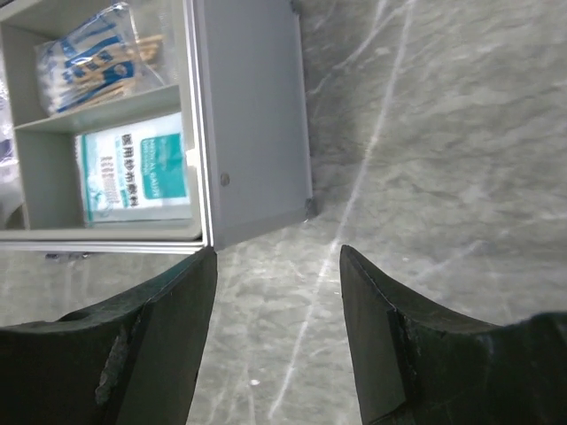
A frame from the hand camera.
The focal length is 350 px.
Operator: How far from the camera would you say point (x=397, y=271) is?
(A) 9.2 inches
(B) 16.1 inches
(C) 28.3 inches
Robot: A
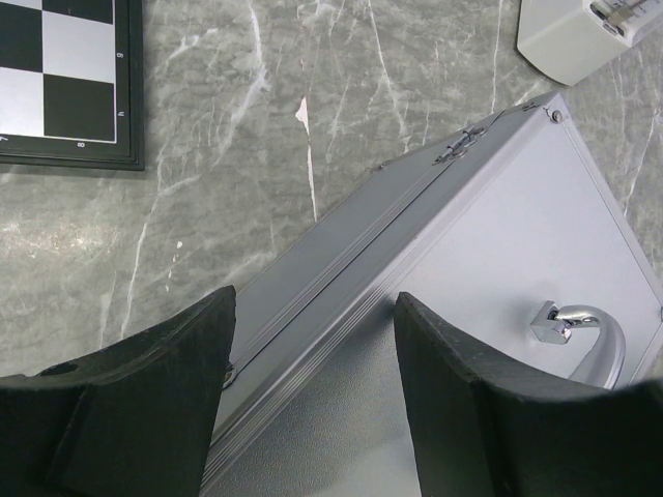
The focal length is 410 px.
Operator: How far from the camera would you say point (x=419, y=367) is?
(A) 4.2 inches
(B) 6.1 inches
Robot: A
